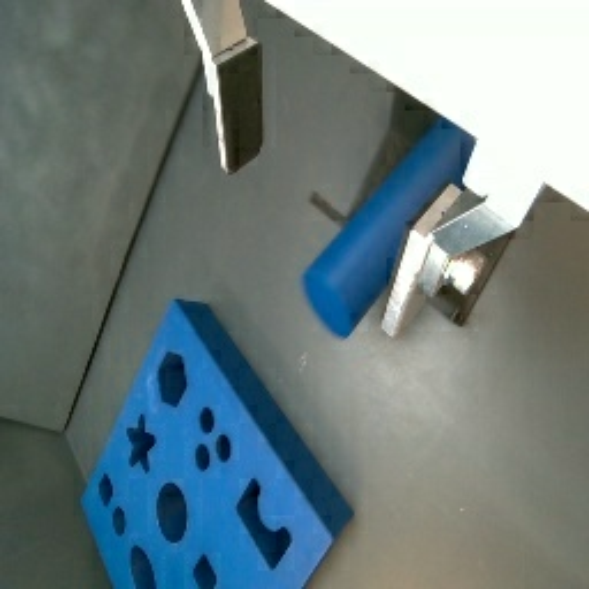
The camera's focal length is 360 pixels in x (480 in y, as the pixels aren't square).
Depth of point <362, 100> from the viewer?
I'd say 0.336 m.
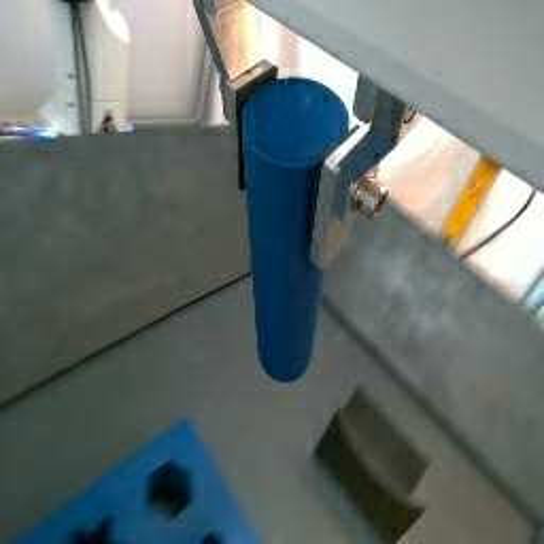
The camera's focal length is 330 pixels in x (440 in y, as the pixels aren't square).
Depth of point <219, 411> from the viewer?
I'd say 0.437 m.
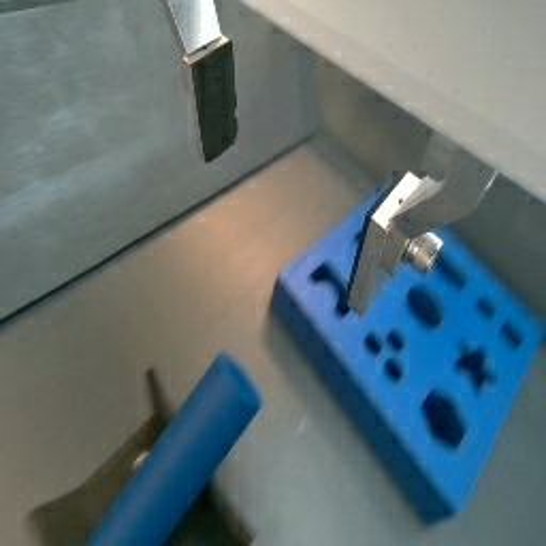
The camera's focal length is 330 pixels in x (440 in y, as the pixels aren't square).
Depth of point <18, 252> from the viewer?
I'd say 0.329 m.
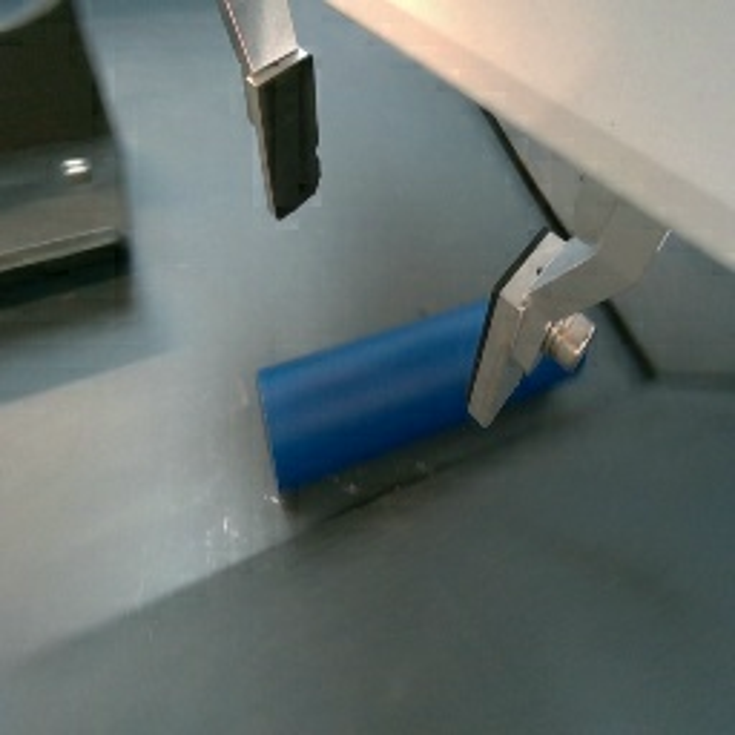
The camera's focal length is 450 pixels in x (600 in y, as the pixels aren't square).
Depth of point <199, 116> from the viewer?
I'd say 0.299 m.
